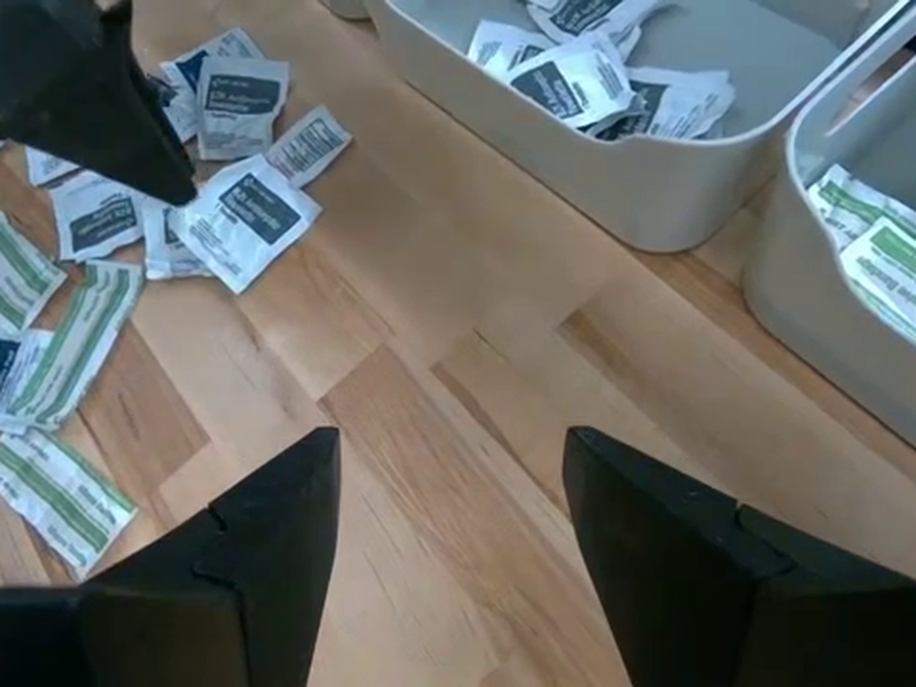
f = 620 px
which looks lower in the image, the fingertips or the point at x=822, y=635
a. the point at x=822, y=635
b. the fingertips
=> a.
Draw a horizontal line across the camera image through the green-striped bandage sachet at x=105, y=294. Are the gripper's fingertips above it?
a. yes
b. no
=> b.
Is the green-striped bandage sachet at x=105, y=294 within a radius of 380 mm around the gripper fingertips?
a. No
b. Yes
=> b.
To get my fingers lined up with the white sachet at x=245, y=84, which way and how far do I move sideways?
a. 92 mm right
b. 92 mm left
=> b.
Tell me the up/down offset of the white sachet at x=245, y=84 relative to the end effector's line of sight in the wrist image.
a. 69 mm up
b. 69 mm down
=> a.
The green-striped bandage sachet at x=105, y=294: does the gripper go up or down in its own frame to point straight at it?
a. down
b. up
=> a.
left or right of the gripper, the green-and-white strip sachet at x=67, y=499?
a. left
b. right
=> a.
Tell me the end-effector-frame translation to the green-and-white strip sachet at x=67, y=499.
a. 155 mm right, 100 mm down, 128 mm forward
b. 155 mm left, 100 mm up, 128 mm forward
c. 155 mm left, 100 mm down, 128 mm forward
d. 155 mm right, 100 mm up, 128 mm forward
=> c.
